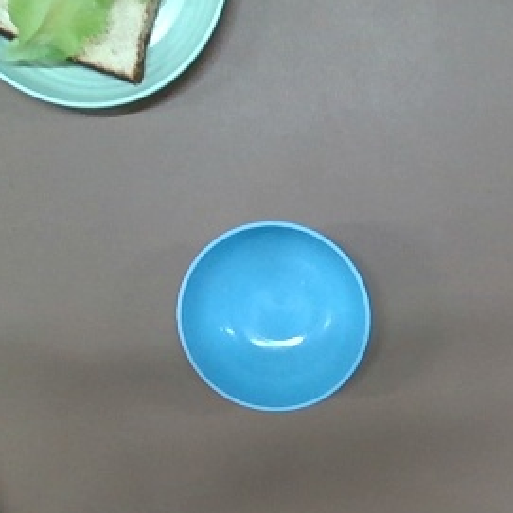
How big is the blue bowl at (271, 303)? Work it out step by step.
Physical size ≈ 13.4 cm
Edge pixels: (178, 316), (370, 316)
Apparent size = 370 - 178 = 192 px
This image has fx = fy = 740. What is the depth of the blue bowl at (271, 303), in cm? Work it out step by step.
Distance from the camera = focal length · physical size / apparent size = 740 · 13.4 / 192 = 51.6 cm
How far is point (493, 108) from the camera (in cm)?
52.7
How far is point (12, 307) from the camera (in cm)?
55.3
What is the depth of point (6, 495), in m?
0.592
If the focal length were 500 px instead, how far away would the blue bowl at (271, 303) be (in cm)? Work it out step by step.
Distance from the camera = focal length · physical size / apparent size = 500 · 13.4 / 192 = 34.9 cm
